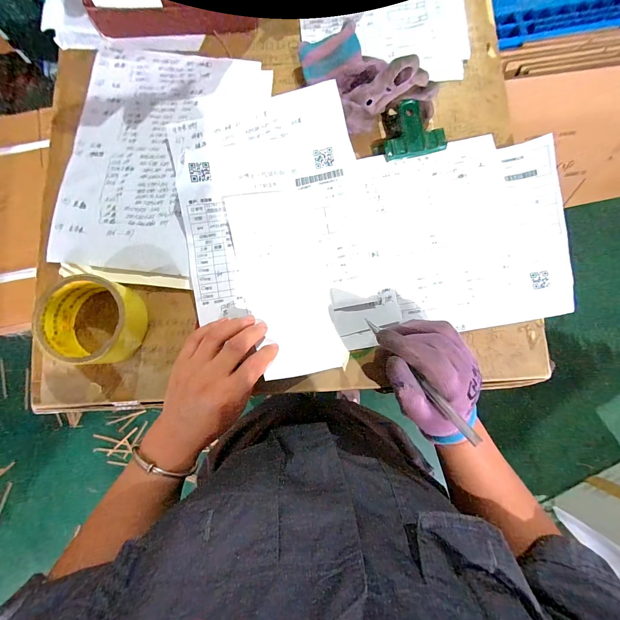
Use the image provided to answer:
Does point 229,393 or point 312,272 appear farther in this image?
point 312,272

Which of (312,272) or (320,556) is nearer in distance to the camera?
(320,556)

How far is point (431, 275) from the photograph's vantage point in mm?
345

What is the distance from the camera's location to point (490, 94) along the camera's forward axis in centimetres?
38.3

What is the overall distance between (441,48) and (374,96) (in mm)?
142

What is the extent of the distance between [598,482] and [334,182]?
1.572m

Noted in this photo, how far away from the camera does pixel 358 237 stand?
342 millimetres

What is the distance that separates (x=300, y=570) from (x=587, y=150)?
5.263 feet

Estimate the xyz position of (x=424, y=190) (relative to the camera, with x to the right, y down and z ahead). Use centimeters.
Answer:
(13.7, -14.3, 35.7)

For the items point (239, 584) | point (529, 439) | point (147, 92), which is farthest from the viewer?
point (529, 439)

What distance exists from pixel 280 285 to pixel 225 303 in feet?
0.214

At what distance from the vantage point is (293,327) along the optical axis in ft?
1.097

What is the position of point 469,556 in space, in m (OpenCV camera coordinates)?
(0.112, 0.173, 0.209)

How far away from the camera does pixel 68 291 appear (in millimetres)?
306

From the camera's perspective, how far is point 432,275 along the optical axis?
0.345m

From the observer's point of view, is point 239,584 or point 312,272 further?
point 312,272

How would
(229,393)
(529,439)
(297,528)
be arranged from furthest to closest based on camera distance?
(529,439) > (229,393) > (297,528)

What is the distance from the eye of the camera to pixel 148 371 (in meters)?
0.332

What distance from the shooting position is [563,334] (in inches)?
55.20

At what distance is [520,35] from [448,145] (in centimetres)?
95.8

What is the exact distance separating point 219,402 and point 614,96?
1.536 meters

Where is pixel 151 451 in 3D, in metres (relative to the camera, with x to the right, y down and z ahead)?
(-0.156, 0.139, 0.292)

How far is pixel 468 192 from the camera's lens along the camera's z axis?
357 mm
